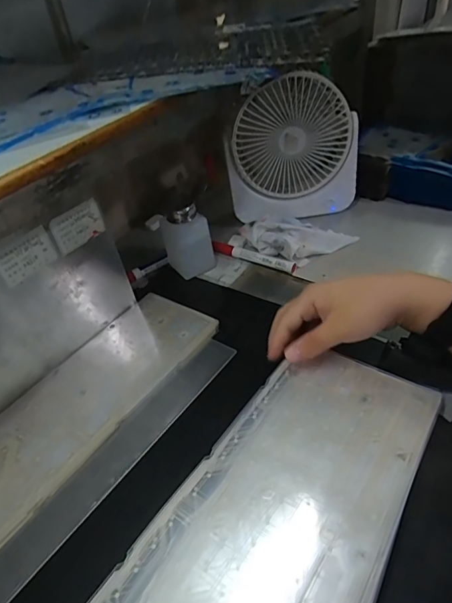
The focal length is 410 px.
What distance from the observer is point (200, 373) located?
463mm

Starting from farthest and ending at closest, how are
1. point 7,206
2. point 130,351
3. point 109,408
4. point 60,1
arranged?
1. point 60,1
2. point 130,351
3. point 109,408
4. point 7,206

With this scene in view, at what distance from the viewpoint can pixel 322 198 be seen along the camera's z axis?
0.665m

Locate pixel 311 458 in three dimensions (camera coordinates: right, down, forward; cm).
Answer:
(7.2, 13.3, 33.4)

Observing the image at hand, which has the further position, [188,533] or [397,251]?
[397,251]

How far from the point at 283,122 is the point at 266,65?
19.2cm

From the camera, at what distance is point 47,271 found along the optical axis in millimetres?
445

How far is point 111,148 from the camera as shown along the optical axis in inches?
13.66

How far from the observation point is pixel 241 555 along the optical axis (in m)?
0.284

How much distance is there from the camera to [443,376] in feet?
1.263

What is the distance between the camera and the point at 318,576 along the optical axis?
0.874ft

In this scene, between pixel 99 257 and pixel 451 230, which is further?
pixel 451 230

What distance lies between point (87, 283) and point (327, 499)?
0.354 meters

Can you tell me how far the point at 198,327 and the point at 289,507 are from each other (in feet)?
0.818

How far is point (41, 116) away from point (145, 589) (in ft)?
1.234

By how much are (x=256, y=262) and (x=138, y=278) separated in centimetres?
17.2

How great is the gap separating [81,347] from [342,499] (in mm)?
352

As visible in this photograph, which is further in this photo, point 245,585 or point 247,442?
point 247,442

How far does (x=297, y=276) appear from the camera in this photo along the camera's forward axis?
1.890 ft

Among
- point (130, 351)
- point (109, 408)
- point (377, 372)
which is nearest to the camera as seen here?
point (377, 372)

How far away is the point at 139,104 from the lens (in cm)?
35.6

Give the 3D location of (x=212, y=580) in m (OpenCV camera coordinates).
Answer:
(-0.010, 0.196, 0.275)

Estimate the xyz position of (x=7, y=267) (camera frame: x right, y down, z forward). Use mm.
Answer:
(-210, -31, 410)
